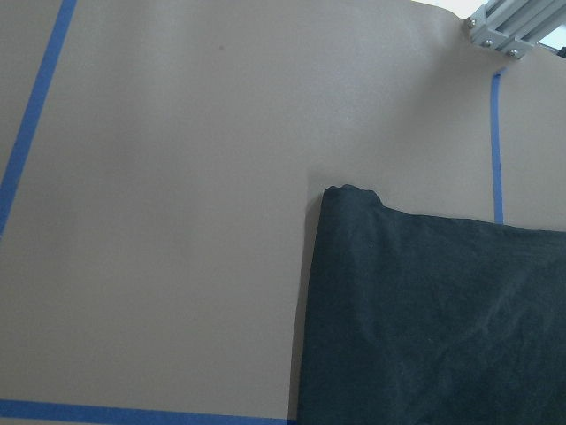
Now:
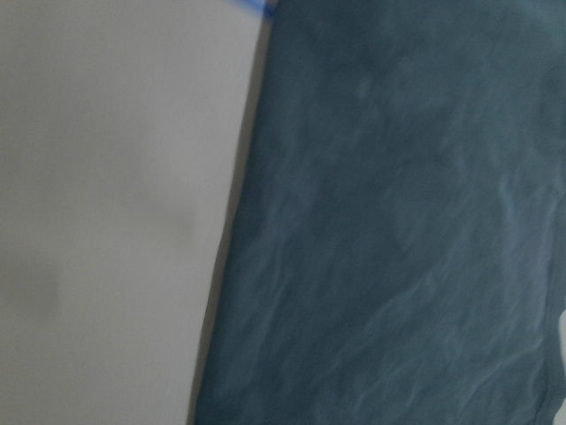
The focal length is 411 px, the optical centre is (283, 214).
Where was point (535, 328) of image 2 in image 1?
out of view
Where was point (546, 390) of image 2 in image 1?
out of view
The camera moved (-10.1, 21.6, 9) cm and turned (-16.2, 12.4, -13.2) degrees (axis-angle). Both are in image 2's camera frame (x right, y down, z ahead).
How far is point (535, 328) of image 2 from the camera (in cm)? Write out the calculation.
In image 1: out of view, so can't triangulate
Depth ~ 35.5 cm
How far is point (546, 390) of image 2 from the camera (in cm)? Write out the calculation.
In image 1: out of view, so can't triangulate
Depth ~ 36.6 cm
